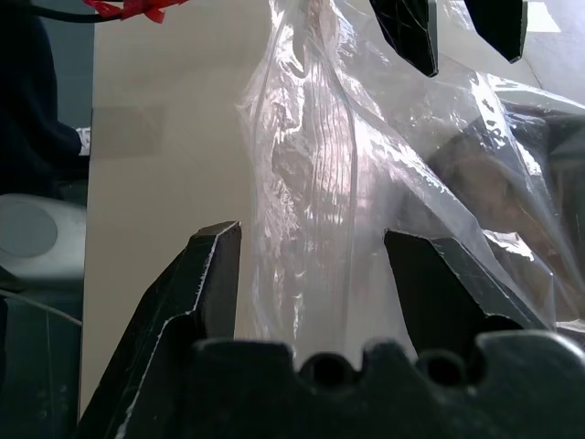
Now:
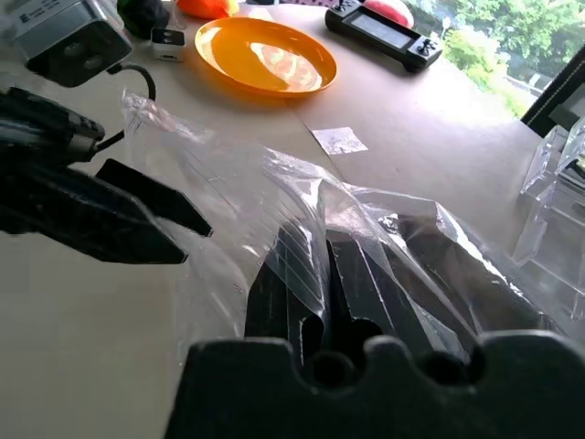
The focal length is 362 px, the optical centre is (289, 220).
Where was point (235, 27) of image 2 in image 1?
out of view
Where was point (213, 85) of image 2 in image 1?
out of view
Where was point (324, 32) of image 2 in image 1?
out of view
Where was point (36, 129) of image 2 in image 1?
out of view
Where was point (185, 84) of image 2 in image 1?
out of view
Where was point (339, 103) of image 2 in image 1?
out of view
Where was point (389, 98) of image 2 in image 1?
out of view
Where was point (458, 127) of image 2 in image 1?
out of view
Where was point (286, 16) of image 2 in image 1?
out of view
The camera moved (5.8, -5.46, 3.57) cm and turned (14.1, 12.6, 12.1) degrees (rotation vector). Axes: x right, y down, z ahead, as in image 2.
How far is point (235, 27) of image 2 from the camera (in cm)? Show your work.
In image 1: out of view, so can't triangulate
Estimated depth: about 51.2 cm
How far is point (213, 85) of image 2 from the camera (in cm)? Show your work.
In image 1: out of view, so can't triangulate
Estimated depth: about 43.6 cm
